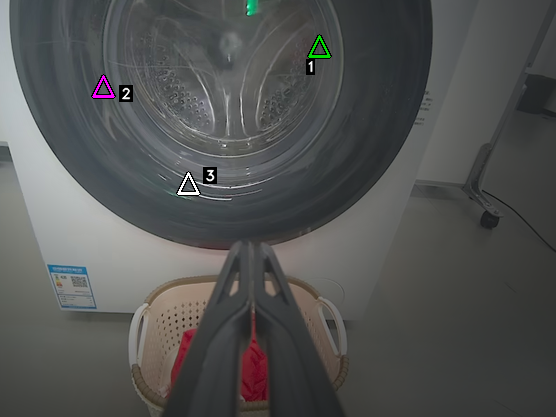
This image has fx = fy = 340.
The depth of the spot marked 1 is 0.417 m.
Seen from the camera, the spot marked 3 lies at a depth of 0.460 m.
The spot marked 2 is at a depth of 0.401 m.
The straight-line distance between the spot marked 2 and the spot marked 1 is 0.269 m.
